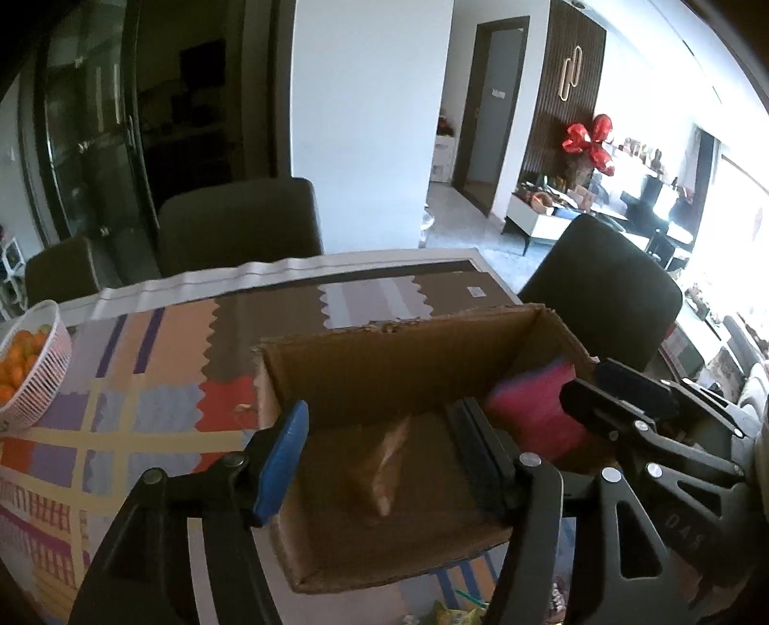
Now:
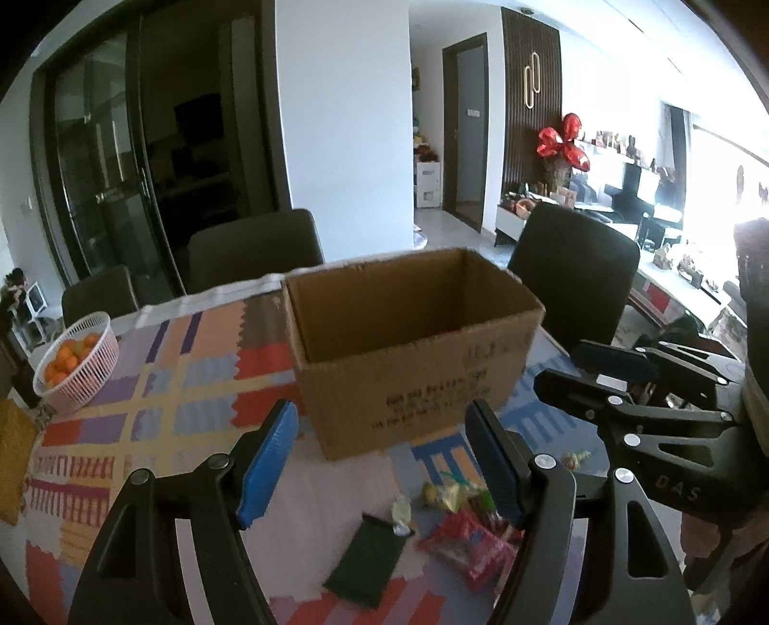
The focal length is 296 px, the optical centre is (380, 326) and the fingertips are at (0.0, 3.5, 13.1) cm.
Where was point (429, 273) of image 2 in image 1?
[478, 337]
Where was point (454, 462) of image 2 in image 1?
[473, 577]
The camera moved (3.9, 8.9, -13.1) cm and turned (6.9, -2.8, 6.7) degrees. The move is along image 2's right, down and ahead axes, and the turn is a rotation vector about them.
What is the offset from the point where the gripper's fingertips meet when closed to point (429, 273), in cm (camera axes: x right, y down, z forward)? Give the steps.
In image 1: (478, 337)
Lens distortion: small
Without the rotation = (478, 337) rotated by (-6.9, 2.8, -6.7) degrees = (498, 361)
Disparity in y = 361 − 273 = 88 px
Pixels from centre = 361 − 326 = 35 px
Depth = (focal length × move down − pixels from centre × move ahead) ÷ disparity = (296 × 8.9 − 35 × (-13.1)) ÷ 88 = (2634.4 − (-458.5)) ÷ 88 = 3092.9 ÷ 88 = 35.1 cm
Right of the camera ≈ 6.0 cm
Down from the camera ≈ -6.5 cm
From the fingertips = (right, down, depth) − fingertips = (6.0, -6.5, 35.1) − (0.0, 3.5, 13.1) = (6.0, -10.0, 22.0) cm
Between the fingers? no
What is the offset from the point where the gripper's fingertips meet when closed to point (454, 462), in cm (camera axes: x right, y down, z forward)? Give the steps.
In image 1: (473, 577)
Lens distortion: too large to triangulate
Depth ≈ 28.5 cm
Right of the camera ≈ 7.8 cm
Down from the camera ≈ 14.4 cm
From the fingertips = (right, down, depth) − fingertips = (7.8, 14.4, 28.5) − (0.0, 3.5, 13.1) = (7.8, 10.9, 15.4) cm
Between the fingers? no
